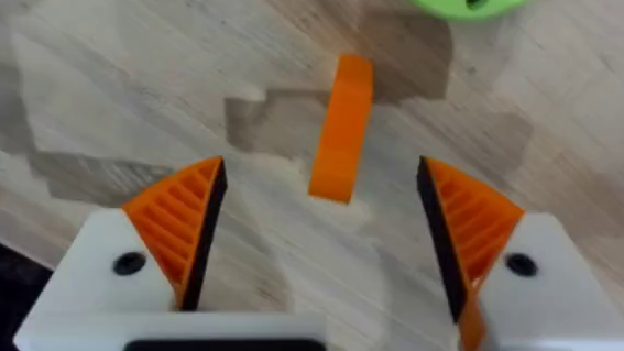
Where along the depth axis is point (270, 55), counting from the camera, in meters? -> approx. 0.24 m
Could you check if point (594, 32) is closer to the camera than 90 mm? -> no
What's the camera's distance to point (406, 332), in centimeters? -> approx. 35 cm
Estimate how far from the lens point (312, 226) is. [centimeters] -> approx. 30 cm
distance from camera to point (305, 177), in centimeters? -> approx. 28 cm
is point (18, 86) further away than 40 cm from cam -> no
